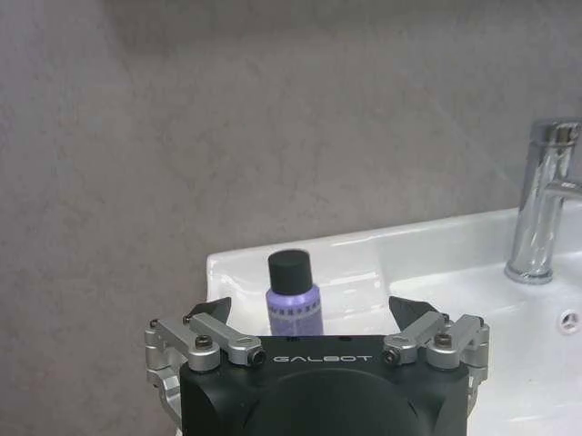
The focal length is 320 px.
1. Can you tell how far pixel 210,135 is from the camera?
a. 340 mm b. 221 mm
a. 340 mm
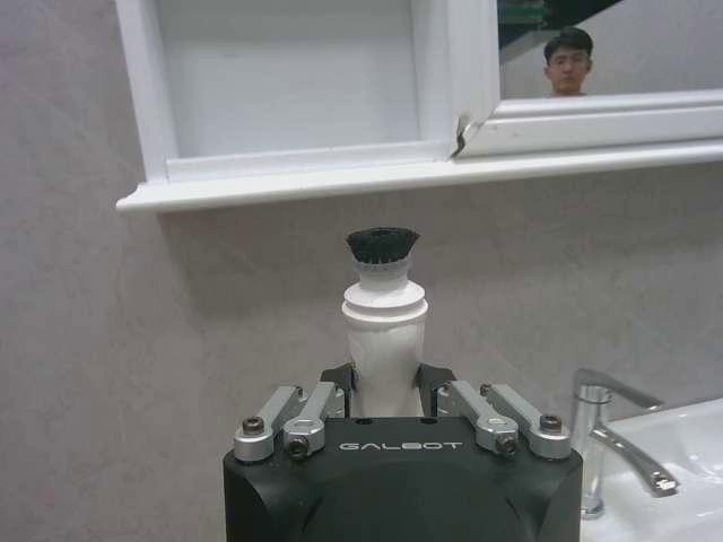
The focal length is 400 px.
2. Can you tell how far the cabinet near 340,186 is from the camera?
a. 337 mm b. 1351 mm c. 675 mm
a. 337 mm
